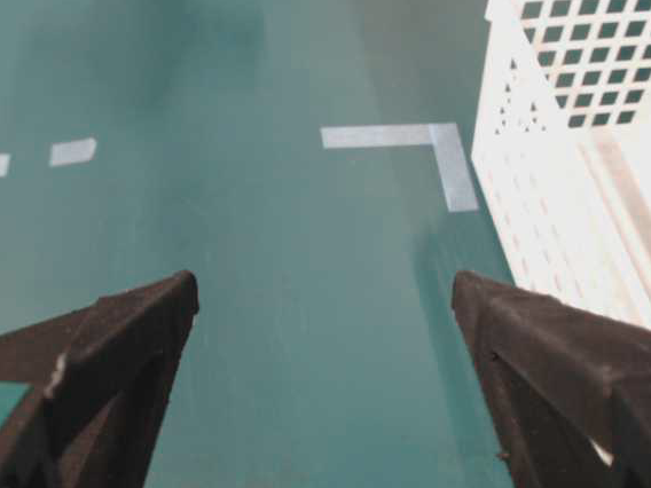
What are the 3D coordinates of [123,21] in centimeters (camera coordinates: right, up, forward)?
(-14.5, 16.0, 53.4)

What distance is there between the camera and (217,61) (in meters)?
0.511

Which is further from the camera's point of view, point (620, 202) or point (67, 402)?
point (620, 202)

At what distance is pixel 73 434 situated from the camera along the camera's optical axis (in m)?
0.094

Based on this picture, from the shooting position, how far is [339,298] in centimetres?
39.9

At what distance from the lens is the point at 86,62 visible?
50.6 centimetres

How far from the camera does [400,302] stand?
0.399 m

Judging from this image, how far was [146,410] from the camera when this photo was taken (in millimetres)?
126

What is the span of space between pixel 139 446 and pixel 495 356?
0.063 meters

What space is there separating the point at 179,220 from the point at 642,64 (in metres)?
0.278

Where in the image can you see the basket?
[585,149]

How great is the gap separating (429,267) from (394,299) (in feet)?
0.097

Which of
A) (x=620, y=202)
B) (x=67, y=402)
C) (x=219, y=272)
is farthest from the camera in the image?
(x=620, y=202)

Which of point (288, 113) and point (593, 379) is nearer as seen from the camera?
point (593, 379)

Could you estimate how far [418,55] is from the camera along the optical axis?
0.523 meters

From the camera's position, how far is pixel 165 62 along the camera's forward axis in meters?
0.509

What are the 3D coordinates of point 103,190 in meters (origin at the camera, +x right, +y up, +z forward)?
(-0.131, 0.032, 0.438)

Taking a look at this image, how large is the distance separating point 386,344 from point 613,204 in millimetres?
167
